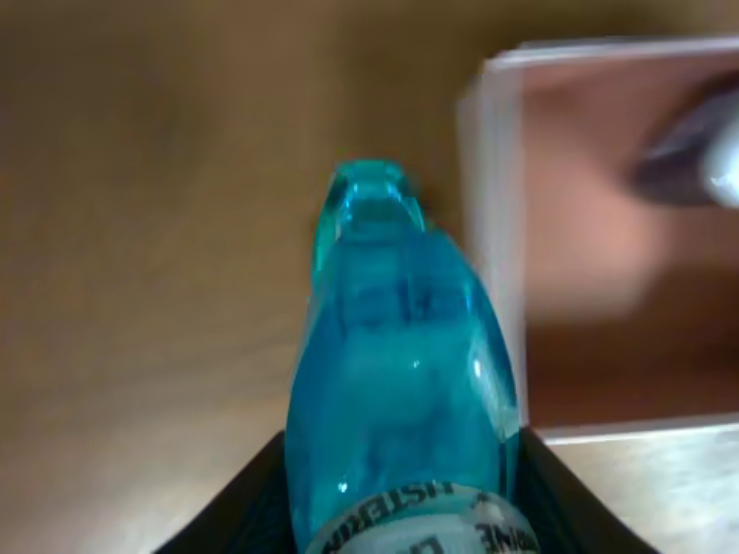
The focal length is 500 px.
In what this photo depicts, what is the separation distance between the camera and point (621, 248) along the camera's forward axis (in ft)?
1.049

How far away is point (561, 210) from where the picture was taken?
0.318m

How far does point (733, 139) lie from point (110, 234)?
14.07 inches

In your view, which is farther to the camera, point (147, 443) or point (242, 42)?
point (147, 443)

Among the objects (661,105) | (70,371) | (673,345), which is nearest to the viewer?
(661,105)

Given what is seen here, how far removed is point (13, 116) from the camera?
12.94 inches

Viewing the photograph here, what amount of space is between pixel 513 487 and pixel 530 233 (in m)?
0.266

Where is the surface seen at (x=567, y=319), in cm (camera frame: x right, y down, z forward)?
(13.4, 2.9, 32.8)

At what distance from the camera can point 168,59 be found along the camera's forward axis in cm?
31.9

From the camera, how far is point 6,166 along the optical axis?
33.3cm

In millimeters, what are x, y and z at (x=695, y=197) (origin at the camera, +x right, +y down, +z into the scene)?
(216, -53, 312)

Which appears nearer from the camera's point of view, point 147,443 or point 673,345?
point 673,345

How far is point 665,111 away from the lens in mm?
306

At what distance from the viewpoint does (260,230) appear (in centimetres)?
33.1

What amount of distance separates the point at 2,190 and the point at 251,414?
215 mm

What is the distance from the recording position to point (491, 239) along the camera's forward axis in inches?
9.77

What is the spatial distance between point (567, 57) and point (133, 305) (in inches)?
11.77

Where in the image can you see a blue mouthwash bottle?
(399, 385)
